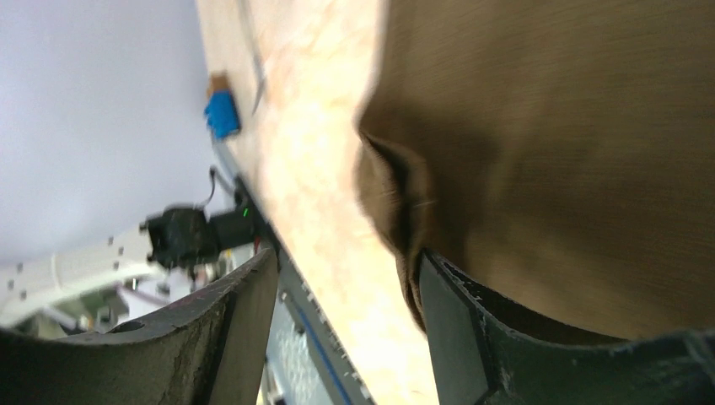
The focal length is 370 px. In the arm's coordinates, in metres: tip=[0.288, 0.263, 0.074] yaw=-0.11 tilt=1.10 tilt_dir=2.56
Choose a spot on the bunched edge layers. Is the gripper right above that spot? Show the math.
Bunched edge layers: at (392, 190)
Where the gripper would land: (406, 237)
Error right in the picture: about -0.016 m
Error up in the picture: about 0.016 m
Picture right, in the arm's axes = (cos(yaw), sin(yaw)) = (cos(-0.11), sin(-0.11)) = (0.994, -0.110)
Picture up, in the arm's axes = (-sin(yaw), cos(yaw)) = (0.110, 0.994)
Move = error right * picture right + error up * picture up = -0.016 * (0.994, -0.110) + 0.016 * (0.110, 0.994) = (-0.014, 0.018) m
Target = tip + move = (0.288, 0.263) + (-0.014, 0.018) = (0.274, 0.281) m
Distance to move = sqrt((-0.014)^2 + 0.018^2) = 0.023 m
Lined up (within 0.02 m)? 0.023 >= 0.02, so no
